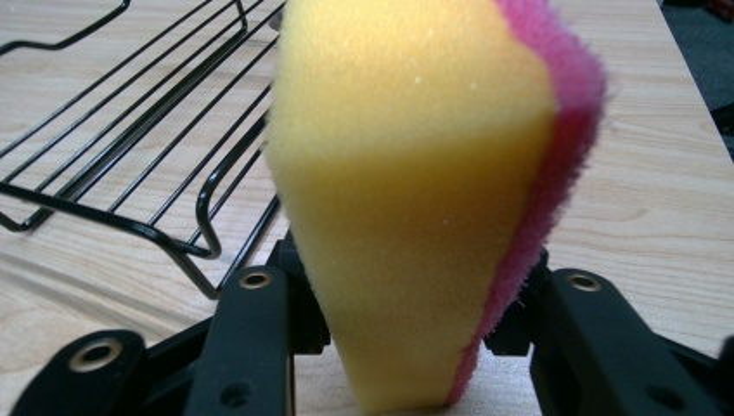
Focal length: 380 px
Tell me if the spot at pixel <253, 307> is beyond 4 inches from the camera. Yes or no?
No
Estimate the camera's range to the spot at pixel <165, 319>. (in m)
~0.140 metres
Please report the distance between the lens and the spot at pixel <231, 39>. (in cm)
~27.6 centimetres
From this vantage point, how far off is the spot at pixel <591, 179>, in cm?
~16.6 centimetres
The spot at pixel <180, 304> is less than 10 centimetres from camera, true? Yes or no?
No
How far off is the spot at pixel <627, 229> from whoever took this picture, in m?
~0.149 metres
